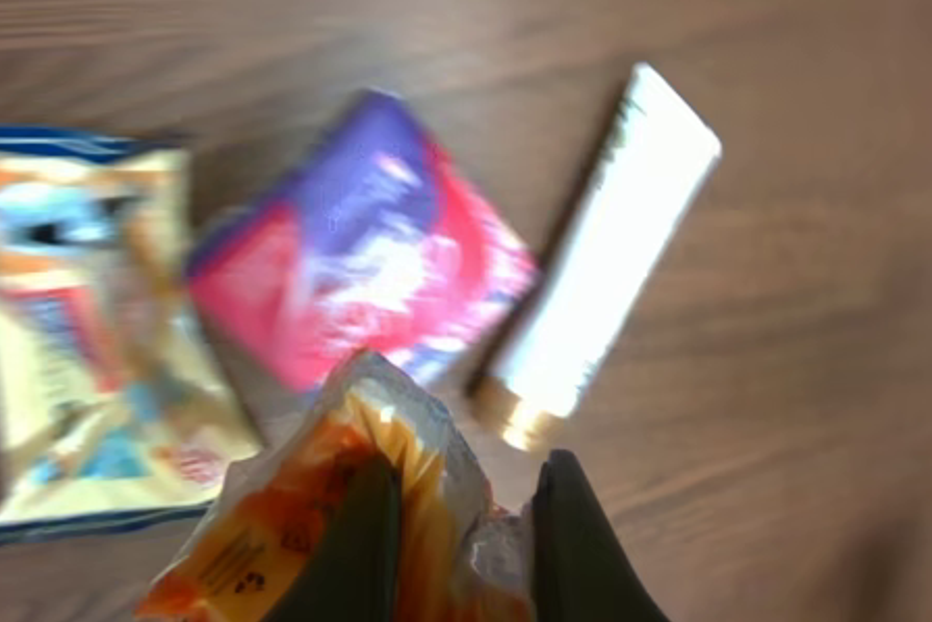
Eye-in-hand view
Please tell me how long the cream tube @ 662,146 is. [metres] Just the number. 0.210
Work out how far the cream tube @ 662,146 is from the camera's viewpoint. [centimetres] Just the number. 37.3
